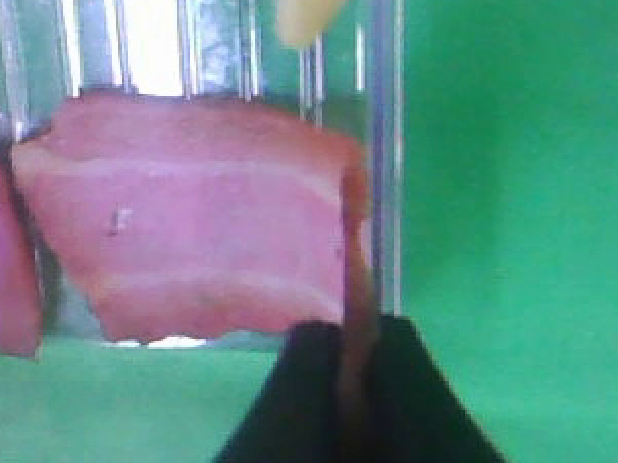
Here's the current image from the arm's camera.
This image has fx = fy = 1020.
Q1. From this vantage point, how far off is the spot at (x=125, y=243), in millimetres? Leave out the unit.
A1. 194

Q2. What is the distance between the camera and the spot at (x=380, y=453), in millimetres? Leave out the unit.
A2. 94

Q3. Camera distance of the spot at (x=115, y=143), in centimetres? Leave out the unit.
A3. 18.7

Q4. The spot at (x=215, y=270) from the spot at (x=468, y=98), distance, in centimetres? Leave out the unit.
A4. 5.7

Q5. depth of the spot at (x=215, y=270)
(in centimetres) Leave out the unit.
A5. 19.3

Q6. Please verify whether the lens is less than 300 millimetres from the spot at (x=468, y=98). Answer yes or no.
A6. Yes.

